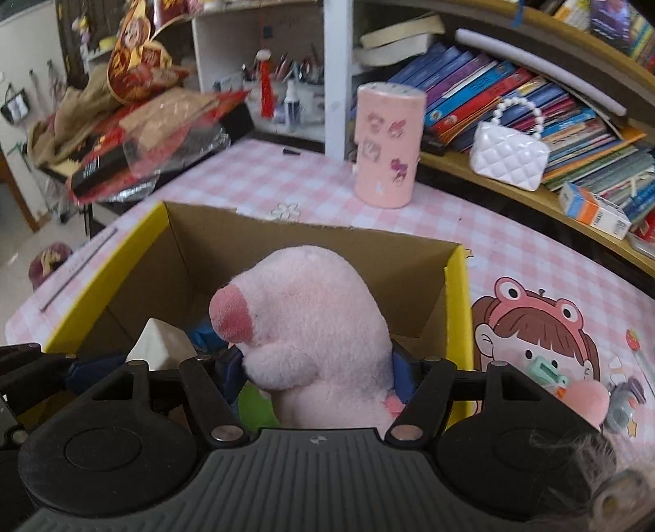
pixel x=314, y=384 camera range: 10.5cm
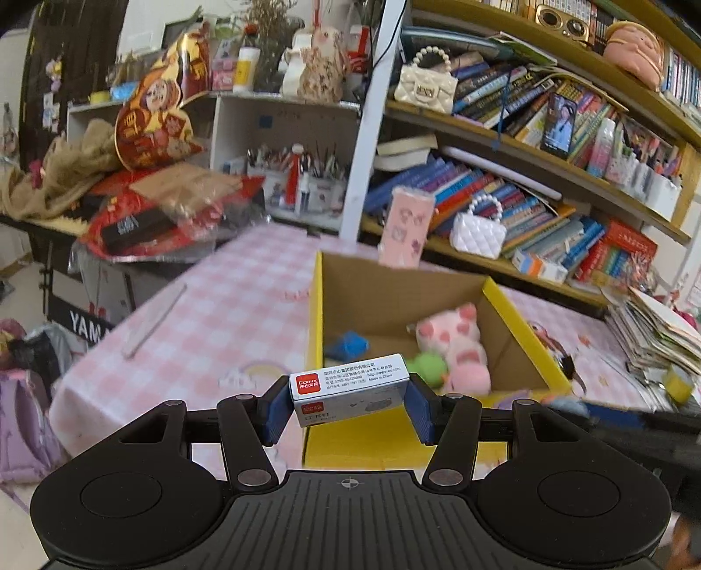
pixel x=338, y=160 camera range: 93.4cm
